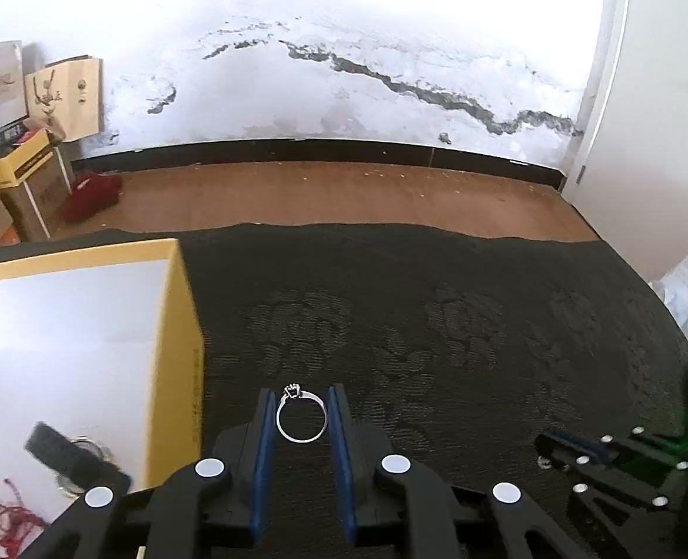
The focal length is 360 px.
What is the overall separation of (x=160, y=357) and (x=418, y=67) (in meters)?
1.521

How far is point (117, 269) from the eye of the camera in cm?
21.3

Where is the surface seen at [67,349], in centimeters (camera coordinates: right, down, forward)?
(-24.6, 5.9, 25.0)

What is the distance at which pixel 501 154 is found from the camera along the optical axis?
1.600 meters

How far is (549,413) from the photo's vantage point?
27.2 centimetres

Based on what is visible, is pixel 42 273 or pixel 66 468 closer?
pixel 66 468

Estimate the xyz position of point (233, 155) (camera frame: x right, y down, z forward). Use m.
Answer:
(-0.460, -0.540, 1.436)

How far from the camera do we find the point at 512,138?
5.081 ft

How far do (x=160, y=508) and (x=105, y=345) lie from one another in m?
0.267

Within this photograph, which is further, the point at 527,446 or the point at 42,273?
the point at 527,446

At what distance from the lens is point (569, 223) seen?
1487 millimetres

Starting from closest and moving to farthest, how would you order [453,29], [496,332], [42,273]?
[42,273], [496,332], [453,29]

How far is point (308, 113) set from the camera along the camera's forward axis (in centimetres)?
137.9

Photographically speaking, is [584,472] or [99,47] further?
[99,47]

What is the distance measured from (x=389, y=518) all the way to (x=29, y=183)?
4.521 ft

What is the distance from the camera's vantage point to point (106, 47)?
0.974 metres

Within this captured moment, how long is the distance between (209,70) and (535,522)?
59.91 inches

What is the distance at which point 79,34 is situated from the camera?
888mm

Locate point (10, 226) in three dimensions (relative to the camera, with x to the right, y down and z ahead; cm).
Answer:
(-107.9, -20.8, 80.0)

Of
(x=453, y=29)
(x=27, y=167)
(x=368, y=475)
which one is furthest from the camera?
(x=453, y=29)

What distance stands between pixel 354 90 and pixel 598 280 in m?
1.227

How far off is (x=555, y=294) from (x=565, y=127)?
1.662 metres

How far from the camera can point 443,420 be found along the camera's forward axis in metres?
0.261
